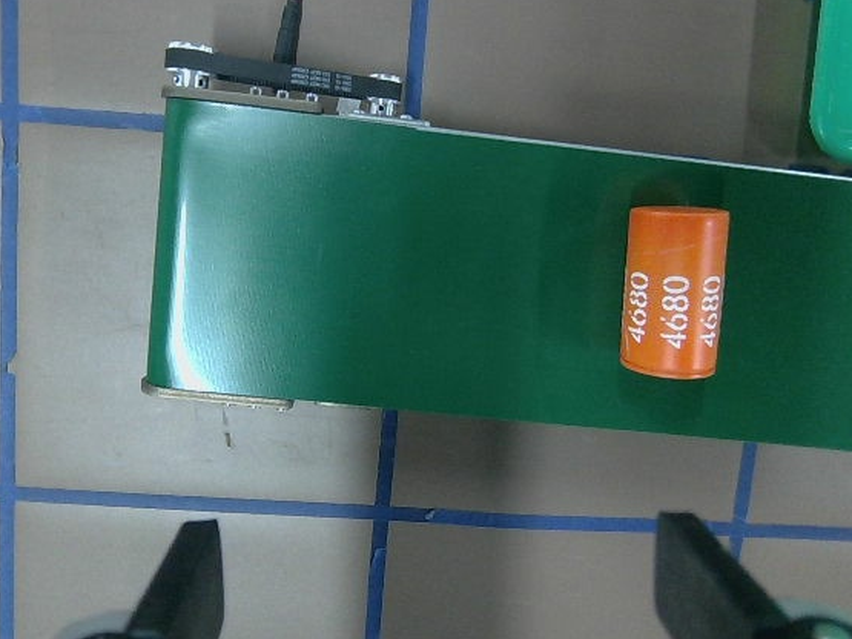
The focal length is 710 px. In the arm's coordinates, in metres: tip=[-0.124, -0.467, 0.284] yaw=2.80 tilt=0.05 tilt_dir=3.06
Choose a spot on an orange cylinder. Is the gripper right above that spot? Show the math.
Orange cylinder: pixel (677, 243)
Where the gripper would land: (384, 345)
Offset right in the image: about 0.138 m
Offset up in the image: about 0.052 m
Image right, in the arm's axes = (cos(yaw), sin(yaw)) = (cos(2.80), sin(2.80)) = (-0.942, 0.335)
Image up, in the arm's axes = (-sin(yaw), cos(yaw)) = (-0.335, -0.942)
Move = offset right * image right + offset up * image up = 0.138 * (-0.942, 0.335) + 0.052 * (-0.335, -0.942) = (-0.147, -0.003) m
New position = tip + move = (-0.124, -0.467) + (-0.147, -0.003) = (-0.271, -0.470) m
Distance to move = sqrt((-0.147)^2 + (-0.003)^2) = 0.147 m
Lined up (within 0.02 m)? 0.147 >= 0.02, so no
